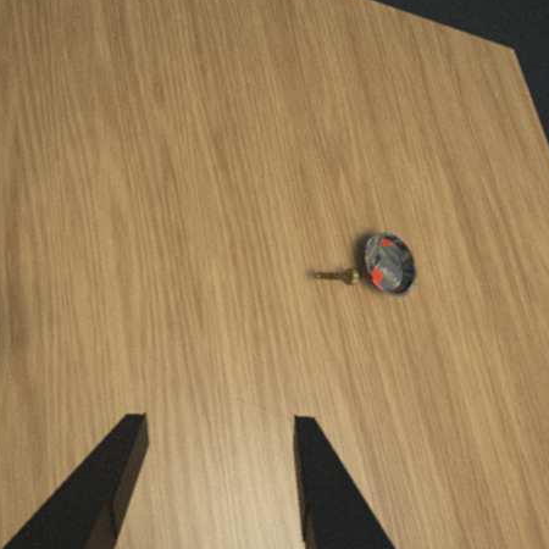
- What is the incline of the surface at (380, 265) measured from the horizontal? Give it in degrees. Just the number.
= 0
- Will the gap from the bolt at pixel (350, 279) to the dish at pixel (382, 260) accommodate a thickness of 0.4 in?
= Yes
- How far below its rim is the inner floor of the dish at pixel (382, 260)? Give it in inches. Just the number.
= 0.4
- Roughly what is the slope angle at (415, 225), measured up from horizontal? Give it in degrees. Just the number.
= 0
